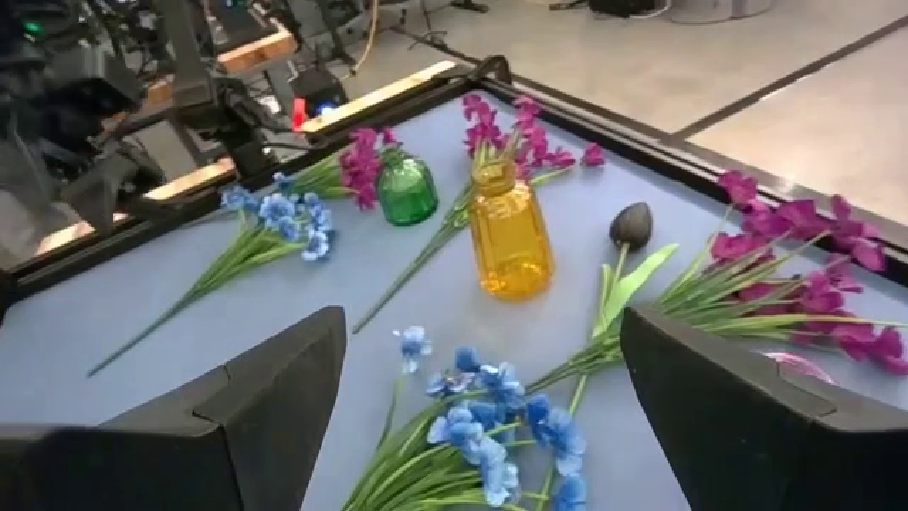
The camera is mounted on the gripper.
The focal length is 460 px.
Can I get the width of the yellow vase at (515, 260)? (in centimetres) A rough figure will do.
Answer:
6 cm.
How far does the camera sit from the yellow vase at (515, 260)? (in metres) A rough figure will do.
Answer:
0.36 m.
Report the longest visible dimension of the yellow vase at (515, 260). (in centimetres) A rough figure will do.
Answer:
11 cm.
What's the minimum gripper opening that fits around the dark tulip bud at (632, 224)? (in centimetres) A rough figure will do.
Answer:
4 cm.
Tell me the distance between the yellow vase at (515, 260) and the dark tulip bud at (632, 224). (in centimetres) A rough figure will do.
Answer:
11 cm.
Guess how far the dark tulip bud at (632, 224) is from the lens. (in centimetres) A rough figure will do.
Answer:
39 cm.
